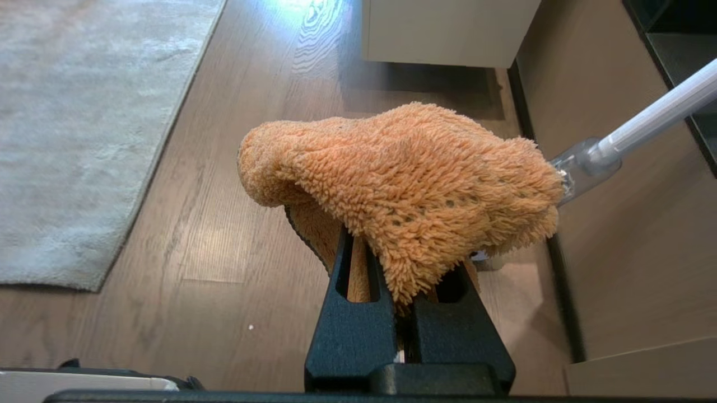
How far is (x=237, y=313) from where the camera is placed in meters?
0.701

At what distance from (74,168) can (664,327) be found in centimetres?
118.3

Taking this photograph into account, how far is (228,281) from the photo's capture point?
2.403 ft

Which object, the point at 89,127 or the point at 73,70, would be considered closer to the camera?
the point at 89,127

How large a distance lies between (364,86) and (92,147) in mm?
723

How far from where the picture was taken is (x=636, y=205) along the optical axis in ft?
1.726

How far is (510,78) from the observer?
103.7 cm

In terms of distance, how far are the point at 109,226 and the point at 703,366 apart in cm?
102.4

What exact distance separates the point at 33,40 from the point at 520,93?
1437 millimetres

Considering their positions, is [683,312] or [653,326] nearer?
[683,312]

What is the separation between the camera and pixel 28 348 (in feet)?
2.168

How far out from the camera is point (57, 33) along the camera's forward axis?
3.581 ft

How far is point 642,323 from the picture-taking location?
0.501m

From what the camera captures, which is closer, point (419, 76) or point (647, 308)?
point (647, 308)

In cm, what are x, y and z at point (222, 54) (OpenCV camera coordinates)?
(-39.8, -45.1, 107.1)

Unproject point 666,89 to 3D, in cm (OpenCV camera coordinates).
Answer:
(44.1, -16.2, 49.2)

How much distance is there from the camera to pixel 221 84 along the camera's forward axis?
1.011 metres

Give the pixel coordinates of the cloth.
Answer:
[404,179]
